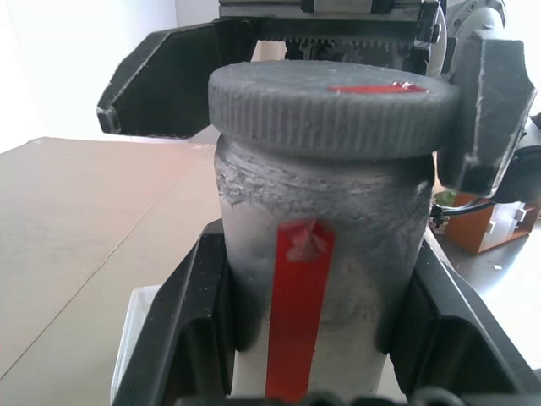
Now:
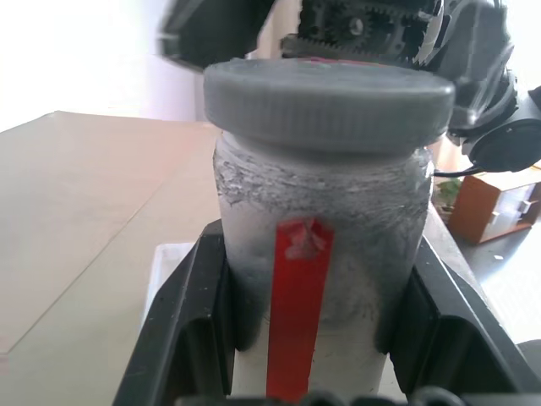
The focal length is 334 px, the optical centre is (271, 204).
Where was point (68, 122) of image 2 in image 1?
[53, 148]
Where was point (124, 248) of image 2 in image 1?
[103, 287]
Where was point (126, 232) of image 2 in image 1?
[106, 268]
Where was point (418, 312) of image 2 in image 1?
on the gripper
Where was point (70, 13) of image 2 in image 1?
[55, 39]
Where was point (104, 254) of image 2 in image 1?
[81, 294]
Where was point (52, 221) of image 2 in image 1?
[29, 258]
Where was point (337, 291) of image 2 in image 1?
on the gripper
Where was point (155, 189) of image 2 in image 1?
[139, 218]
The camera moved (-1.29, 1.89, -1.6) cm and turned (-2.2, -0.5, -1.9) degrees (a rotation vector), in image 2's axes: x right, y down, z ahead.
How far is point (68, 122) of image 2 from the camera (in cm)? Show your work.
In image 1: (53, 148)
Lens distortion: small
With the camera's turn undone = (53, 148) rotated by (2.2, 0.5, 1.9) degrees = (58, 128)
Disparity in x = 58 - 68 = -10 px
Pixels from centre = 58 - 271 = -213 px
Depth = (focal length · move right - pixels from centre · move ahead) / disparity = (334 · (-1.29) - (-213) · (-1.6)) / (-10) = (-430.86 - 340.8) / (-10) = -771.66 / (-10) = 77.2 cm
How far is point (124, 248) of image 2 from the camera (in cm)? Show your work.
In image 1: (103, 287)
Lens distortion: small
With the camera's turn undone = (103, 287) rotated by (2.2, 0.5, 1.9) degrees = (106, 268)
Disparity in y = 268 - 248 = 20 px
Pixels from centre = 268 - 204 = 64 px
Depth = (focal length · move down - pixels from centre · move ahead) / disparity = (334 · 1.89 - 64 · (-1.6)) / 20 = (631.26 - (-102.4)) / 20 = 733.66 / 20 = 36.7 cm
